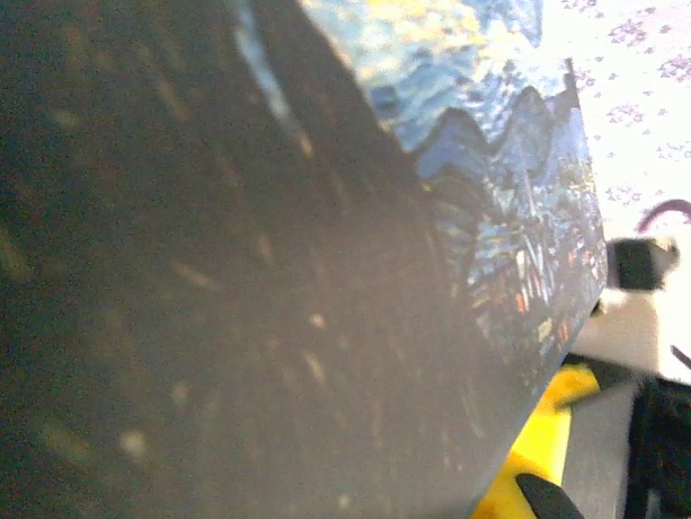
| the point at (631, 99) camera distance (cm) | 64.4 |
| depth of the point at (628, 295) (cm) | 19.1 |
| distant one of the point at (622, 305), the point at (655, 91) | point at (655, 91) |
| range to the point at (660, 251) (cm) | 19.8 |
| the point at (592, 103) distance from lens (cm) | 66.1 |
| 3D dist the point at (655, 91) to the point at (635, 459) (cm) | 65.9 |
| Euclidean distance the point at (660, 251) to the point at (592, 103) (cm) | 56.9 |
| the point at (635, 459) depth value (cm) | 17.2 |
